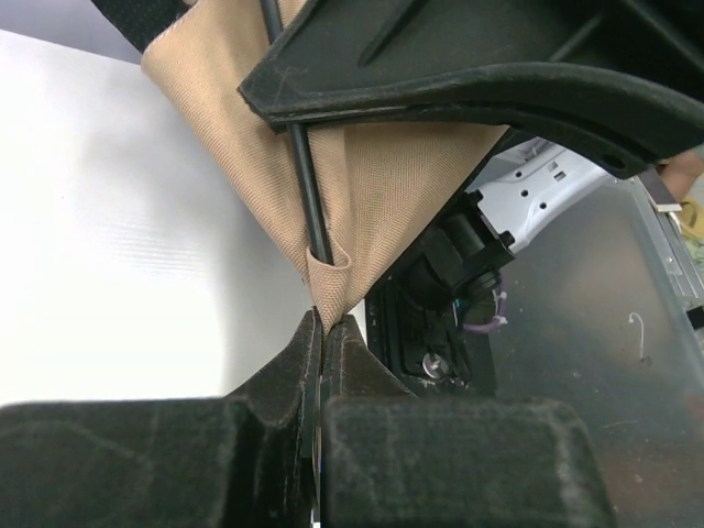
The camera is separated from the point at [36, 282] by 14.3 inches.
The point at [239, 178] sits 5.5 inches from the camera.
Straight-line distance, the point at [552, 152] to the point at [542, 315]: 10.4 inches.
